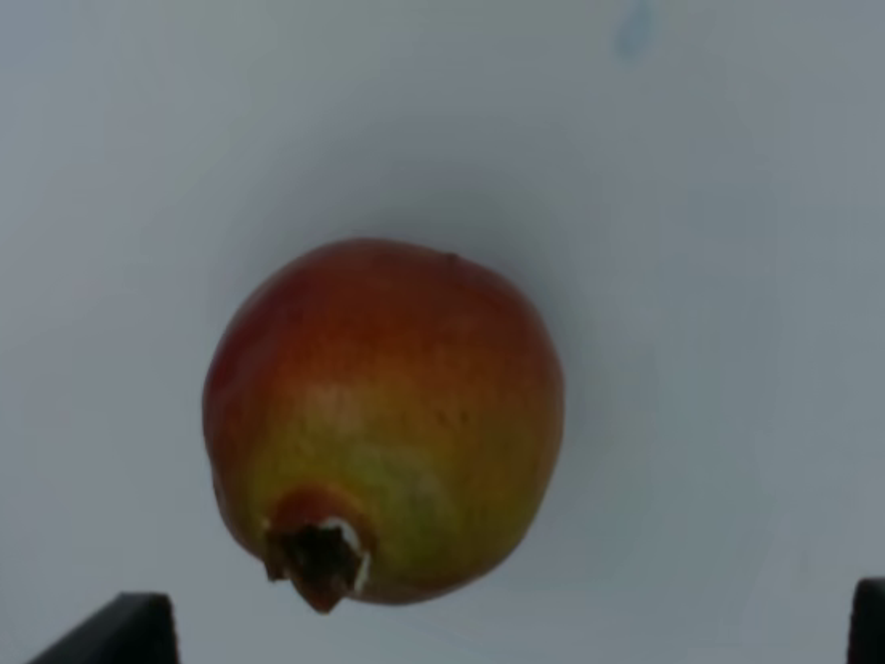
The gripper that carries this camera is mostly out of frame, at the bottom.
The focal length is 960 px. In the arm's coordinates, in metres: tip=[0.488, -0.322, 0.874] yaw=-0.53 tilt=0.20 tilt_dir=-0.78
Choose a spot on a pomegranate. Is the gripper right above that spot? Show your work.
Pomegranate: pixel (385, 421)
Where the gripper would land: (434, 404)
Gap right in the image ≈ -0.009 m
Gap up in the image ≈ -0.002 m
Image right, in the arm's axes = (cos(yaw), sin(yaw)) = (cos(-0.53), sin(-0.53)) = (0.863, -0.506)
Image up, in the arm's axes = (-sin(yaw), cos(yaw)) = (0.506, 0.863)
Move = gap right × image right + gap up × image up = -0.009 × (0.863, -0.506) + (-0.002) × (0.506, 0.863) = (-0.009, 0.003) m
Goal = tip + move = (0.488, -0.322) + (-0.009, 0.003) = (0.479, -0.319) m
Length of the move = √((-0.009)² + 0.003²) = 0.009 m
Lined up (within 0.02 m)? 0.009 < 0.02, so yes
